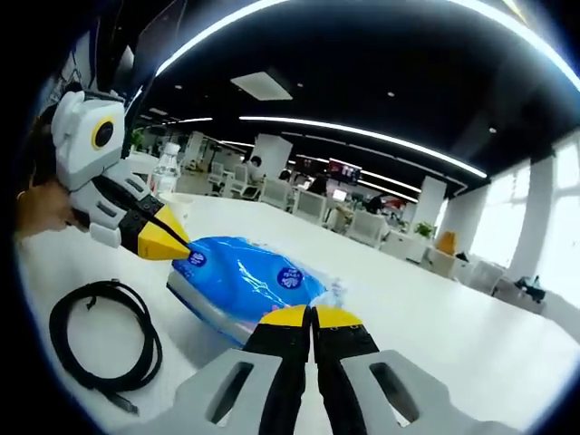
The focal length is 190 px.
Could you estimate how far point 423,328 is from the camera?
281 millimetres

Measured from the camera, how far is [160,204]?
14.7 centimetres

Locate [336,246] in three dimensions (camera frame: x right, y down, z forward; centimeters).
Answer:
(11.2, 10.7, 72.9)

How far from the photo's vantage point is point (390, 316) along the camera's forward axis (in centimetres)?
30.9

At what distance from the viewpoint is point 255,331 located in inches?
2.99

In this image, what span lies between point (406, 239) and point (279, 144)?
3.848 meters

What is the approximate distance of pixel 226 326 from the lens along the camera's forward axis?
11.8 cm

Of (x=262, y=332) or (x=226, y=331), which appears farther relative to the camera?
(x=226, y=331)

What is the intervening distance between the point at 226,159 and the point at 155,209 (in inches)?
215.86

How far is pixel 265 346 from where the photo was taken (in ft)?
0.212

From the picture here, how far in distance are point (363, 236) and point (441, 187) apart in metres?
3.267

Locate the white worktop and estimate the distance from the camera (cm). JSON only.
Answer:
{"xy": [426, 316], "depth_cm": 33.0}

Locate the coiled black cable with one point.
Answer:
(100, 331)

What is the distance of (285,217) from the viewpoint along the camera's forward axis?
97.9 centimetres

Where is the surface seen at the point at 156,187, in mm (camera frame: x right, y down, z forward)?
(-299, -63, 289)

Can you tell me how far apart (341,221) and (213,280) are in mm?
3201

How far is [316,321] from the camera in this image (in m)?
0.093

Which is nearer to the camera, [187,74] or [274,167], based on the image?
[187,74]

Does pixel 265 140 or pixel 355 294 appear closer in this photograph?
pixel 355 294
